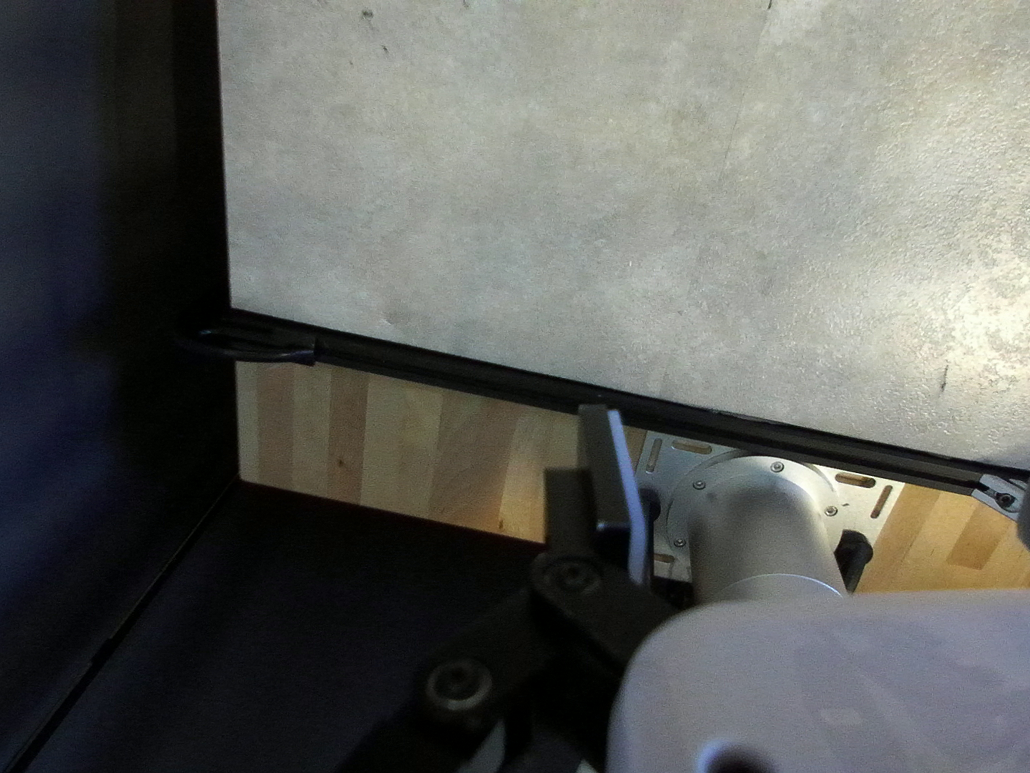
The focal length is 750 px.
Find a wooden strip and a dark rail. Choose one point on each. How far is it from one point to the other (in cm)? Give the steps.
Wooden strip: at (413, 444), depth ~ 57.6 cm
Dark rail: at (486, 376), depth ~ 52.1 cm
Offset in the image plane ~ 7.7 cm
Depth offset = 57.6 - 52.1 = 5.5 cm
Distance = sqrt(offset in the image plane**2 + depth offset**2) = sqrt(7.7**2 + 5.5**2) = 9.5 cm
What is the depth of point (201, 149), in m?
0.67
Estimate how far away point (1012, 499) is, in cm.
50.2
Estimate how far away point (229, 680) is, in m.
0.78
